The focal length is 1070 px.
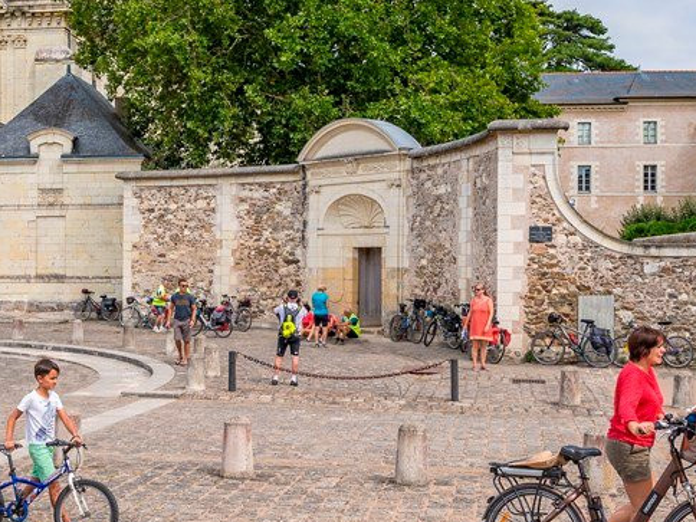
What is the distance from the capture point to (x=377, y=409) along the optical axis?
14.7 m

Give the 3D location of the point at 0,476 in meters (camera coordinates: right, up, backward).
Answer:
(-2.64, -1.64, -7.91)

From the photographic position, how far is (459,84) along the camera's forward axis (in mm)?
28310

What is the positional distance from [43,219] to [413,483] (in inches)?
1042

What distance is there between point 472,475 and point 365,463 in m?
1.08

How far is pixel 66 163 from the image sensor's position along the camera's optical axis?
3348 centimetres

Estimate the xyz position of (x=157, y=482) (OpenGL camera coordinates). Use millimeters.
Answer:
(-1744, -2028, -9661)

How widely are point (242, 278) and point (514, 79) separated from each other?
978 cm

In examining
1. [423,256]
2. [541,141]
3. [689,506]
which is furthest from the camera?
[423,256]

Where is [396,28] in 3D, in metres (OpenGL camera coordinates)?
(1.28, 6.32, -29.17)

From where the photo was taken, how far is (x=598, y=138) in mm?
56275

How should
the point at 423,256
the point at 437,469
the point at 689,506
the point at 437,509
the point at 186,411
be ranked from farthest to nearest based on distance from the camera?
the point at 423,256 > the point at 186,411 > the point at 437,469 > the point at 437,509 > the point at 689,506

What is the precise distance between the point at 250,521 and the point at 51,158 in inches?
1072

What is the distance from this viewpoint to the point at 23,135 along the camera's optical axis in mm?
34349

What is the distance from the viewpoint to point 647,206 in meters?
48.5

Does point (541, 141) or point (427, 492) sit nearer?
point (427, 492)

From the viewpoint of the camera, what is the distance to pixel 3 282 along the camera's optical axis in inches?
1343

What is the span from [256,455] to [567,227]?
439 inches

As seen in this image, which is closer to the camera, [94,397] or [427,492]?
[427,492]

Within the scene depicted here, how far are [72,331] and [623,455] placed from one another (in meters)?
22.2

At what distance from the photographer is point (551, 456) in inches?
276

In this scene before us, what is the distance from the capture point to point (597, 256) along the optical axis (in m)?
20.7

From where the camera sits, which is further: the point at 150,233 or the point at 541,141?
the point at 150,233
